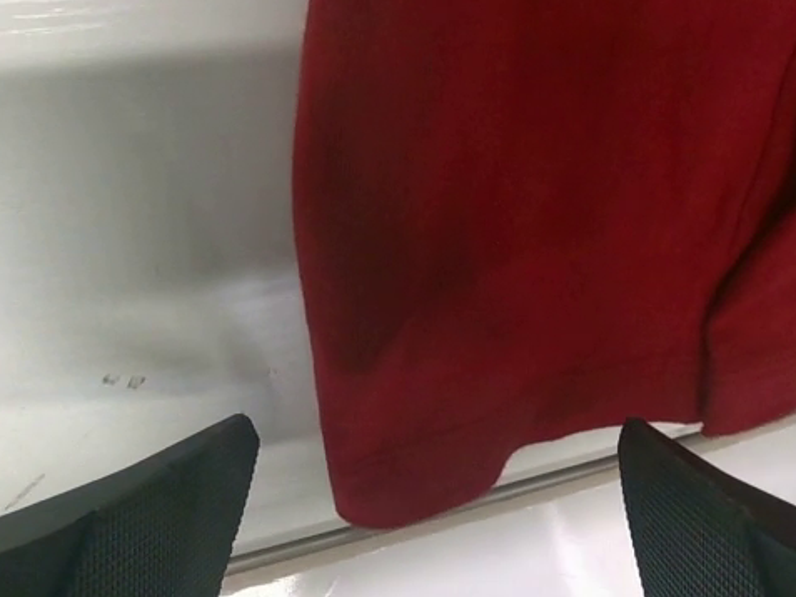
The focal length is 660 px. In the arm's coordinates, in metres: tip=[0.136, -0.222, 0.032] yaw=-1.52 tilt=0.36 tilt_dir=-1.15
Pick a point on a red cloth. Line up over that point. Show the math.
Red cloth: pixel (613, 184)
Spot straight below the gripper: (424, 406)
Gap right in the image ≈ 0.047 m
Gap up in the image ≈ 0.045 m
Image right, in the arm's axes = (cos(yaw), sin(yaw)) = (cos(-1.52), sin(-1.52)) = (0.051, -0.999)
Image up, in the arm's axes = (-sin(yaw), cos(yaw)) = (0.999, 0.051)
Move = gap right · image right + gap up · image up = 0.047 · (0.051, -0.999) + 0.045 · (0.999, 0.051) = (0.047, -0.045) m
Target = tip + move = (0.136, -0.222) + (0.047, -0.045) = (0.183, -0.267) m
Length of the move = √(0.047² + (-0.045)²) = 0.065 m
Lined up before the move (within 0.02 m)? 0.065 ≥ 0.02, so no
